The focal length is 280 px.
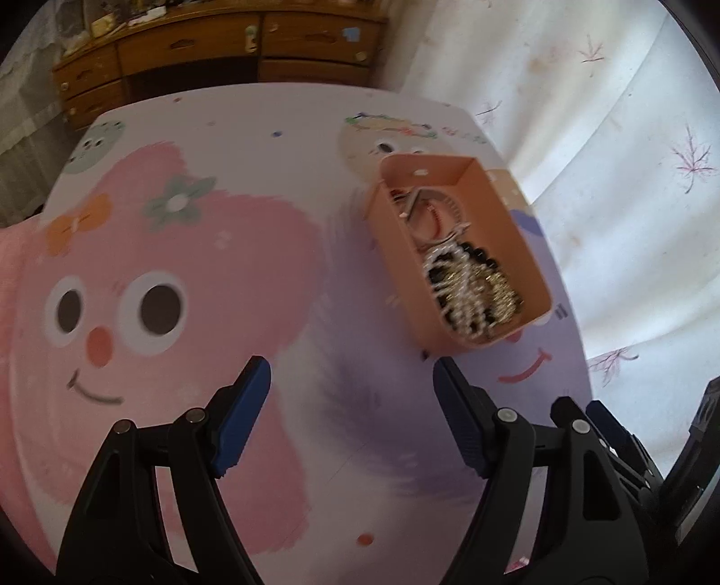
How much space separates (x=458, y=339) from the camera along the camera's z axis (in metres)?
0.171

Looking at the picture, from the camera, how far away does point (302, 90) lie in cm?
33.5

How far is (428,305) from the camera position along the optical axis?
7.29 inches

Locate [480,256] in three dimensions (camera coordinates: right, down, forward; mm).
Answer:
(125, -25, 251)

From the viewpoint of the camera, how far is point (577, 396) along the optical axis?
22.6cm

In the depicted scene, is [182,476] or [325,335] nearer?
[182,476]

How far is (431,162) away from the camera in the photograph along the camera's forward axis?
9.95 inches

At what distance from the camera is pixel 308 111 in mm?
313

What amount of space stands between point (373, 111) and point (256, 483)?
0.442 meters

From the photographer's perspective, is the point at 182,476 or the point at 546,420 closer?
the point at 182,476

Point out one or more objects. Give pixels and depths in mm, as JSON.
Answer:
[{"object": "peach box", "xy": [508, 229], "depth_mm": 242}, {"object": "cartoon play mat", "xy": [224, 251], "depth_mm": 211}]

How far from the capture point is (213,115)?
280 millimetres

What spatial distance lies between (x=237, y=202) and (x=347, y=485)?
252 millimetres

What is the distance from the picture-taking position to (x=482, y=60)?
1.142 feet

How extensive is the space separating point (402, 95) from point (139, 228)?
434 mm

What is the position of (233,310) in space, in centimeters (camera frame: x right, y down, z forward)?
(-8.9, 2.1, 19.3)

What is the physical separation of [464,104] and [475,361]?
48.7 cm

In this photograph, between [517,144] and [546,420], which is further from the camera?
[517,144]
